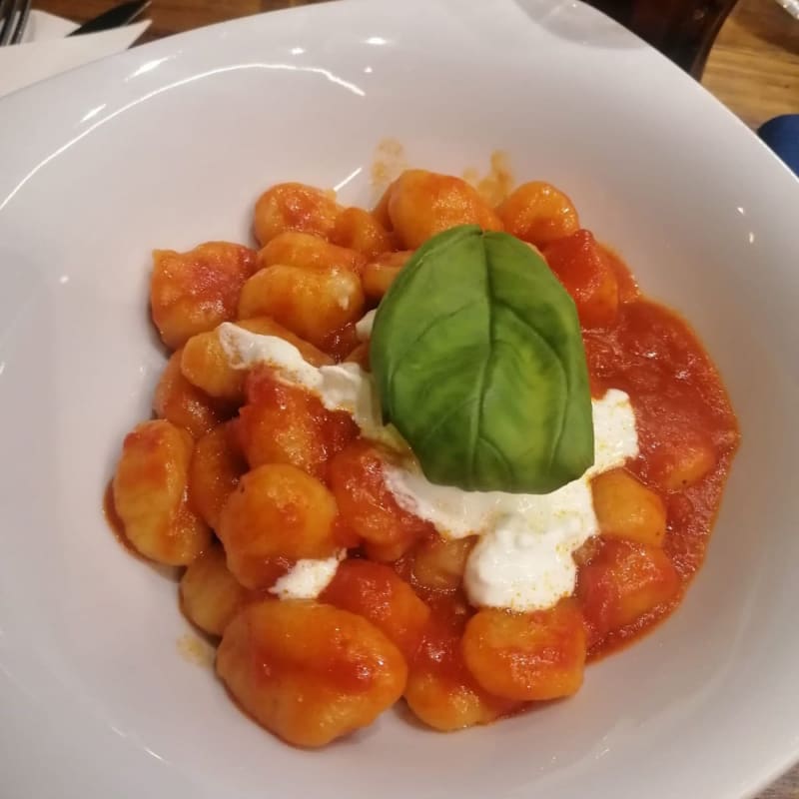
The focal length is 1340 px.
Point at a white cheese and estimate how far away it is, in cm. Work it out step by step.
Pixel: (497, 517)
Endpoints: (219, 335), (578, 547)
Size in pixels = √((578 - 219)² + (547 - 335)²) = 417 px
True size ≈ 10.0 cm
Depth = focal length · true size / size in pixels = 1340 · 10.0 / 417 = 32.1 cm
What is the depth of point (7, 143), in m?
0.34
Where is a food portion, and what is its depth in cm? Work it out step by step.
Pixel: (420, 454)
Endpoints: (116, 474), (735, 434)
Size in pixels = √((735 - 116)² + (474 - 434)²) = 620 px
True size ≈ 14.8 cm
Depth = focal length · true size / size in pixels = 1340 · 14.8 / 620 = 32.0 cm
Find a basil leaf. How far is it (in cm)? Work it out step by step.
Pixel: (483, 365)
Endpoints: (437, 237), (531, 492)
Size in pixels = √((531 - 437)² + (492 - 237)²) = 272 px
True size ≈ 5.9 cm
Depth = focal length · true size / size in pixels = 1340 · 5.9 / 272 = 29.1 cm
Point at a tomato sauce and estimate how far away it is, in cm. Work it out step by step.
Pixel: (664, 438)
Endpoints: (595, 657), (679, 319)
Size in pixels = √((679 - 595)² + (657 - 319)²) = 348 px
True size ≈ 9.2 cm
Depth = focal length · true size / size in pixels = 1340 · 9.2 / 348 = 35.4 cm
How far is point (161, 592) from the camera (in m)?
0.33
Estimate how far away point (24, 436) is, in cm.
32.0
